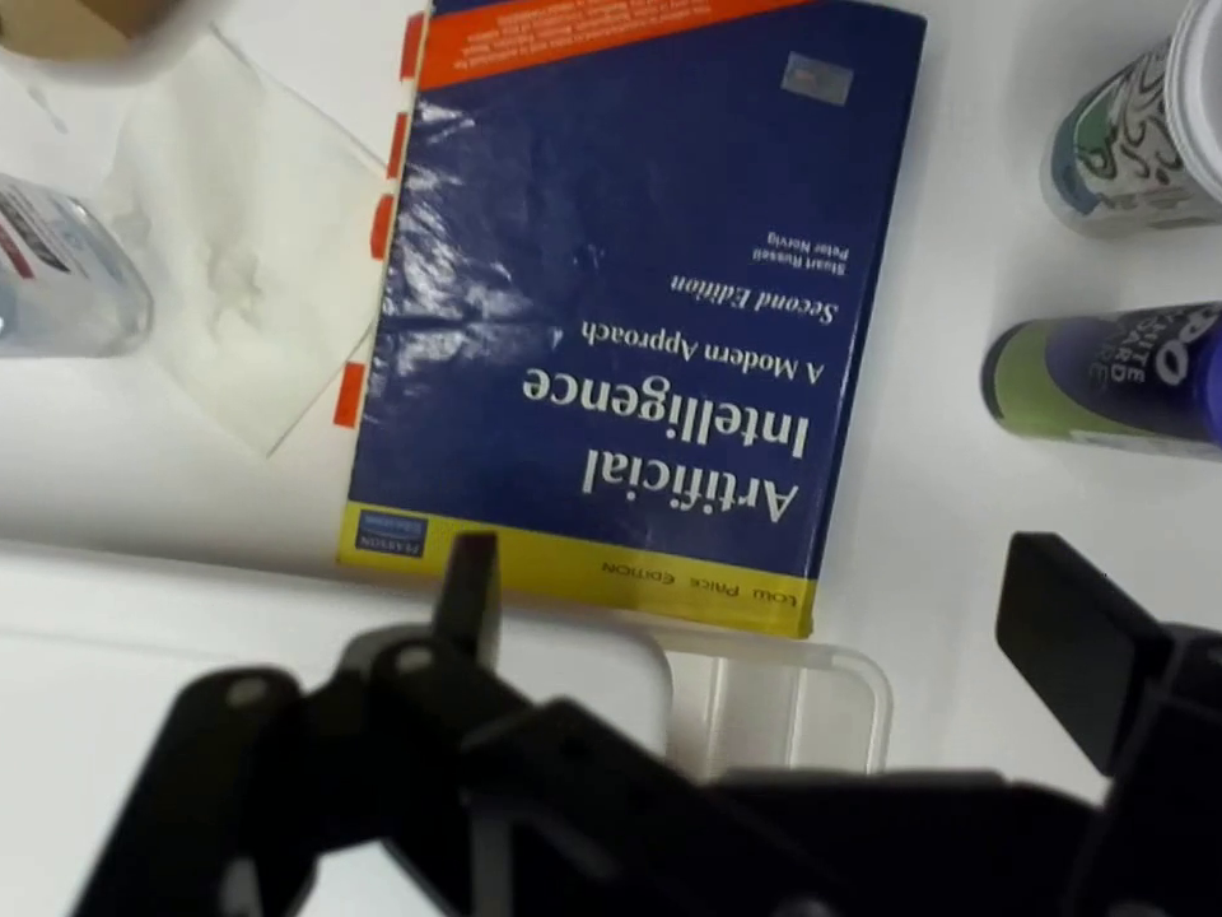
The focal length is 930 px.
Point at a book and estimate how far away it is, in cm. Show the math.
Position in the image: (626, 344)
Endpoints: (390, 246), (865, 327)
Span in the image = √((865 − 390)² + (327 − 246)²) = 482 px
True span ≈ 18.0 cm
Distance = focal length × true span / span in the image = 930 × 18.0 / 482 = 34.7 cm
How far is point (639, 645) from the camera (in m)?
0.281
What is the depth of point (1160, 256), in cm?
40.0
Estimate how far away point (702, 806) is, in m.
0.083
